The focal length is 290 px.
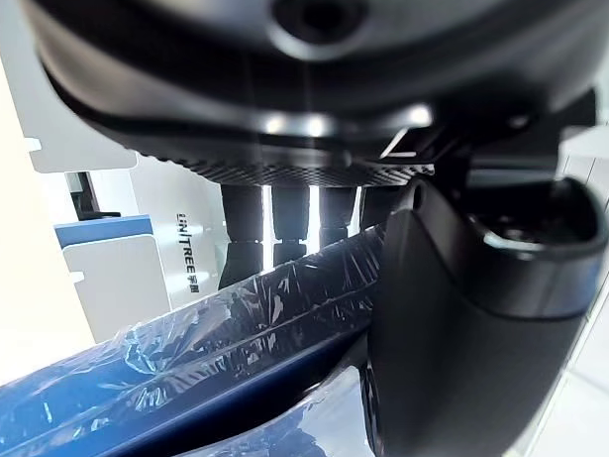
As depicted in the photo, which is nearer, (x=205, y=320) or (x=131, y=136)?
(x=131, y=136)

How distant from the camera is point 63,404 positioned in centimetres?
7.2

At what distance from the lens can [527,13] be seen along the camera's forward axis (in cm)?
3.6

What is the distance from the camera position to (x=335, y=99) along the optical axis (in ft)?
0.152

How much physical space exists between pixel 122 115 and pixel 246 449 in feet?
0.285

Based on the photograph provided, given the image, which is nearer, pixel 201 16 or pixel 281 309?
pixel 201 16

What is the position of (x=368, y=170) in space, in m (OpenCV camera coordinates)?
(0.014, -0.013, 0.064)

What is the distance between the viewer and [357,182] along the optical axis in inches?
3.18

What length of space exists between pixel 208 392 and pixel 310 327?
0.029 metres

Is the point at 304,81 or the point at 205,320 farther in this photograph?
the point at 205,320

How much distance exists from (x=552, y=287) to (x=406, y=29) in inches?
1.54

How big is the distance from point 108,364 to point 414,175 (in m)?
0.088

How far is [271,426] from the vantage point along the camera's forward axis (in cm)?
8.0

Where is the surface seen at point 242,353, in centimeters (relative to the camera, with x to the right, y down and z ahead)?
(-1.6, 3.3, 7.6)

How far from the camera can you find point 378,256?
85 mm

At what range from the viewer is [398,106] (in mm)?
46

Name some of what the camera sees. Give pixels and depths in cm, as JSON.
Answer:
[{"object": "folder", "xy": [184, 368], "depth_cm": 7.5}]

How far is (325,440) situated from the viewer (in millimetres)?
87
